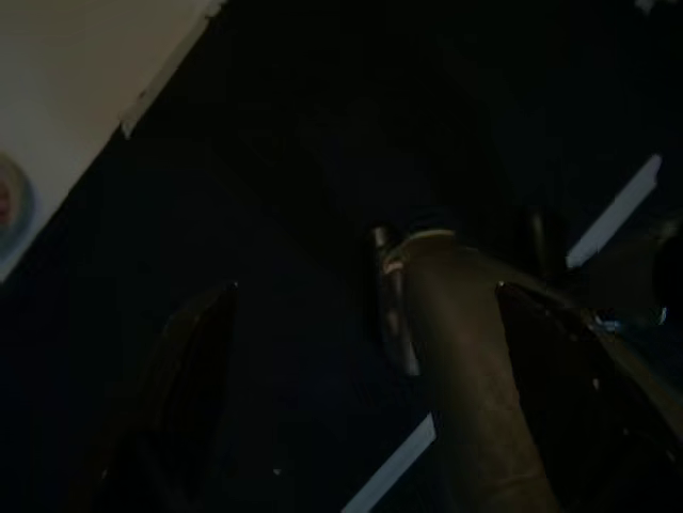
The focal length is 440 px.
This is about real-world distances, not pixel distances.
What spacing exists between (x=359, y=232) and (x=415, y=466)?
373 millimetres

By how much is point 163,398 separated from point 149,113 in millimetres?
566

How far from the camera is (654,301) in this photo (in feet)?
1.057

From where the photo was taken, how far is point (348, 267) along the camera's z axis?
629mm

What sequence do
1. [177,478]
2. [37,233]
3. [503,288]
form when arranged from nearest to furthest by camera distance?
[177,478] → [503,288] → [37,233]

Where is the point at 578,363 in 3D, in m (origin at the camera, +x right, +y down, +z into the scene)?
(0.041, 0.020, 0.076)

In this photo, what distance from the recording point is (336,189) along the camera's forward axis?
0.610 meters

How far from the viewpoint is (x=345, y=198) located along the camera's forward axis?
613mm

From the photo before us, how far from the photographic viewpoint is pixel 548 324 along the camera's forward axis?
0.286ft

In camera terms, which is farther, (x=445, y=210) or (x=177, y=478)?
(x=445, y=210)

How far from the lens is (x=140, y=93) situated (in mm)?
545

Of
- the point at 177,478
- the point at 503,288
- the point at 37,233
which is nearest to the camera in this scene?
the point at 177,478

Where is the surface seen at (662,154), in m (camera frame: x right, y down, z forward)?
(0.466, -0.144, 0.647)

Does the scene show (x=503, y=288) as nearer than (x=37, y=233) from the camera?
Yes

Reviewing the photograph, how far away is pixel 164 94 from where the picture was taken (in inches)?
21.69

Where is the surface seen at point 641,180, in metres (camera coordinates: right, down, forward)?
(0.433, -0.105, 0.643)

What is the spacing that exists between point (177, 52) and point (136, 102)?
0.081 m

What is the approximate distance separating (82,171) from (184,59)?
189 mm

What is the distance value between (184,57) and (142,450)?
1.922 feet

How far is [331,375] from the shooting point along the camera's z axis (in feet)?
2.114

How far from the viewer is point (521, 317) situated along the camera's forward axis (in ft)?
0.323

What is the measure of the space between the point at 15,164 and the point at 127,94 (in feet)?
0.514

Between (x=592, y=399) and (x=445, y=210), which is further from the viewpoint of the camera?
(x=445, y=210)
